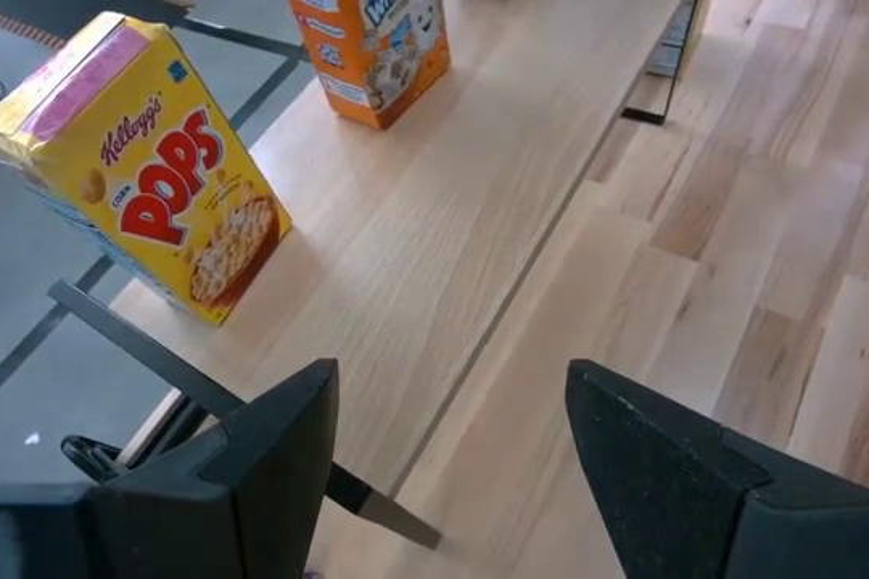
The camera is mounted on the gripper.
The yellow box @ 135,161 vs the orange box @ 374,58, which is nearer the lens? yellow box
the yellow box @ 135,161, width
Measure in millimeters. 75
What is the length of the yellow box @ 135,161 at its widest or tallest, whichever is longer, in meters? 0.127
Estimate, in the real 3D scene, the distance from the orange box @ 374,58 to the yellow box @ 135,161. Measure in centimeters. 13.9
